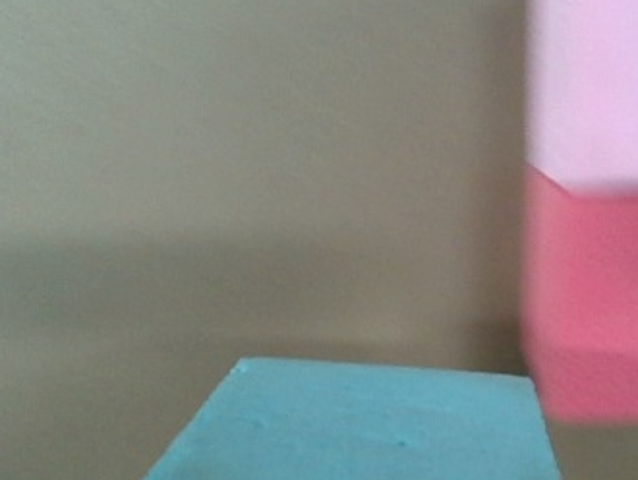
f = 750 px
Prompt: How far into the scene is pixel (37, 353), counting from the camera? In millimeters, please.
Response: 273 mm

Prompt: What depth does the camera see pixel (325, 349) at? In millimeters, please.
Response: 256 mm

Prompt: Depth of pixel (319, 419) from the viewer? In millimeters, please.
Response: 125 mm

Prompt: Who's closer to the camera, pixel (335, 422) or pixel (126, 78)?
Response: Pixel (335, 422)

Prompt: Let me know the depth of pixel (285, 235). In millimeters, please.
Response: 251 mm

